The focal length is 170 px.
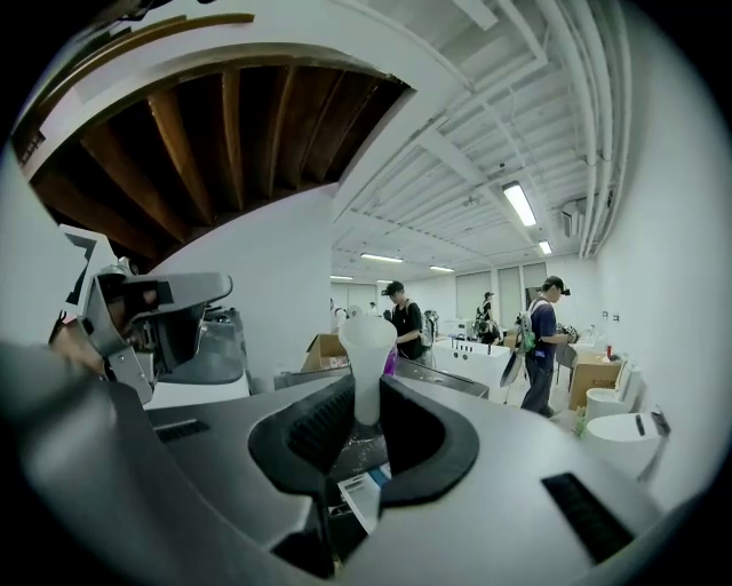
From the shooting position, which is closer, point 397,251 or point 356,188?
point 356,188

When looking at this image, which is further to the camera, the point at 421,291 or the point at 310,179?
the point at 421,291

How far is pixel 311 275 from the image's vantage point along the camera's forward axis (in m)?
1.696

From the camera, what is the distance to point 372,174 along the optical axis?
1467mm

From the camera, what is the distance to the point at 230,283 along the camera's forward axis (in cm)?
16.1

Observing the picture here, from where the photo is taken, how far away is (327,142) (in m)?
1.083

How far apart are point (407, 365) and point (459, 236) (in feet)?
11.254

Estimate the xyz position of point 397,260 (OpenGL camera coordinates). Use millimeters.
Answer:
(702, 796, -4235)

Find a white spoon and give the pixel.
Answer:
[367,340]

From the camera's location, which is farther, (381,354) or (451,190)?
(451,190)

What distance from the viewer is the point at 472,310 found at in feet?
15.477

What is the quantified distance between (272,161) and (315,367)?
141.5 cm

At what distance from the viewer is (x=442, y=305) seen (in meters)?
5.086

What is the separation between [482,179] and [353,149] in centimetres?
140.7

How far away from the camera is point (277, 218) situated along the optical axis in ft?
4.744

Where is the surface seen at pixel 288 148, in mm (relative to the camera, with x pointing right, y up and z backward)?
(-579, 1036, -961)

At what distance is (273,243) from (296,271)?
0.345 meters

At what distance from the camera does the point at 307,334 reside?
5.456 ft
